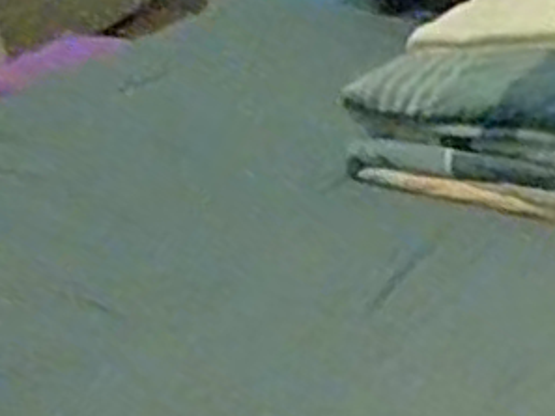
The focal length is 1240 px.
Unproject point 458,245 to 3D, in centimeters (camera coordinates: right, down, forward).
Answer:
(20.4, 4.3, 138.4)

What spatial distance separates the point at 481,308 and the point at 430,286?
0.080m

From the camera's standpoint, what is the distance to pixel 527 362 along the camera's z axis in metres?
1.159

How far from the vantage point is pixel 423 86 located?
60.14 inches

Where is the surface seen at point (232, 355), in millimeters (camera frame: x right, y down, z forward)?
(-45, 152, 1305)

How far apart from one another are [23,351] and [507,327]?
1.709 feet

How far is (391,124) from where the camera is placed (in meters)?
1.518

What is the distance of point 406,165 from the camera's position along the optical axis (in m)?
1.484

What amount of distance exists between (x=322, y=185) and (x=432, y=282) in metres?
0.247

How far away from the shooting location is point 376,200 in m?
1.452

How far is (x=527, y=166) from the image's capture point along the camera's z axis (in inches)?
54.73

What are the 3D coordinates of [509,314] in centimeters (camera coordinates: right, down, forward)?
(22.9, 10.6, 121.7)

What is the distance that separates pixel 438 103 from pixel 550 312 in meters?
0.413

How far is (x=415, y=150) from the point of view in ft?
4.928

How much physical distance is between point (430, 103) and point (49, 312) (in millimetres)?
533

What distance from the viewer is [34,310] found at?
129.2 centimetres

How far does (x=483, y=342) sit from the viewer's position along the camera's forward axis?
1.227m
